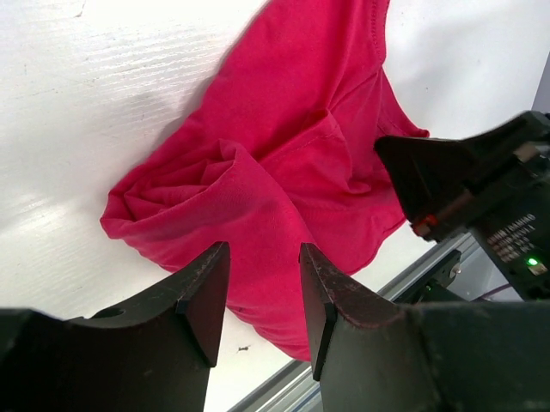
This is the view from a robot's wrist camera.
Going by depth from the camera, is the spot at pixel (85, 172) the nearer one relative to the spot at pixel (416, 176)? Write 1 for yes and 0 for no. 1
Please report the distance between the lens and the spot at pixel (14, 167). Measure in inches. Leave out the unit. 5.6
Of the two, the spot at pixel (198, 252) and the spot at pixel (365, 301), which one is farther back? spot at pixel (198, 252)
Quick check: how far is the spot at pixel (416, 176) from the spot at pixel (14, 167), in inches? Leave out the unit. 9.6
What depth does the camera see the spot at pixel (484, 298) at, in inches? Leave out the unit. 29.2
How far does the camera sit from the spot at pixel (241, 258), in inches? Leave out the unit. 7.4
